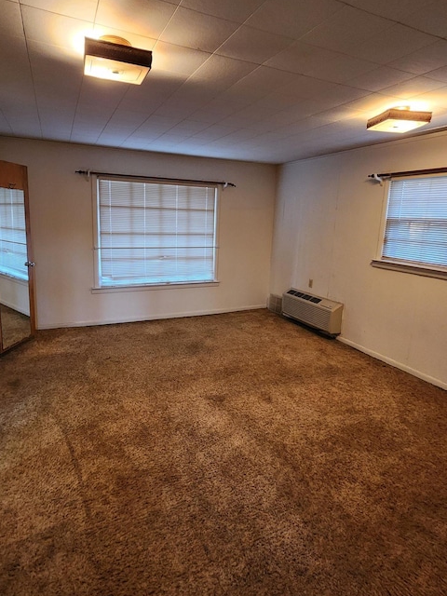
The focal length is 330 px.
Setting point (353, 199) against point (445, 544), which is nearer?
point (445, 544)

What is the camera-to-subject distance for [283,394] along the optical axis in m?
3.08

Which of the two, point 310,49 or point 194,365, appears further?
point 194,365

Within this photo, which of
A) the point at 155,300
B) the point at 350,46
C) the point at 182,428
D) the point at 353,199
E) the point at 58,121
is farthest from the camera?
the point at 155,300

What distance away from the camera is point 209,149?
166 inches

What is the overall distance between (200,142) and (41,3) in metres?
2.67

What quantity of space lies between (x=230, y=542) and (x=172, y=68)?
8.67 feet

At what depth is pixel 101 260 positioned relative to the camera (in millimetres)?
4478

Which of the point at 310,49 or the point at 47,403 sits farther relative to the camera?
the point at 47,403

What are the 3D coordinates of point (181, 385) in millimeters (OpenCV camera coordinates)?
(-412, 803, 3120)

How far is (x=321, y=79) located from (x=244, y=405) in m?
2.49

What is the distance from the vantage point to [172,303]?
201 inches

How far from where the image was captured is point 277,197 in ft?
17.9

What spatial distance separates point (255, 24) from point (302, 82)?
74cm

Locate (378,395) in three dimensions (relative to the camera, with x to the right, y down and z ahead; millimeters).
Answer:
(1406, 874, 3189)

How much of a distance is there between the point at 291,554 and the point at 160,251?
3.93m

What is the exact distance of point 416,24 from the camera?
4.78 feet

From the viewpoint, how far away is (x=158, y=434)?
243 centimetres

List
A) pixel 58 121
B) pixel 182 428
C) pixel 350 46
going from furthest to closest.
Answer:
1. pixel 58 121
2. pixel 182 428
3. pixel 350 46

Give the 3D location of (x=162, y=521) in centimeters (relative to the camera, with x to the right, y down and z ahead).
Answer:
(-32, 114, 176)

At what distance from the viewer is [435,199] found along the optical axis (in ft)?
10.9

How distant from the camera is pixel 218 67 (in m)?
1.90

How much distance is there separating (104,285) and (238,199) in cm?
250
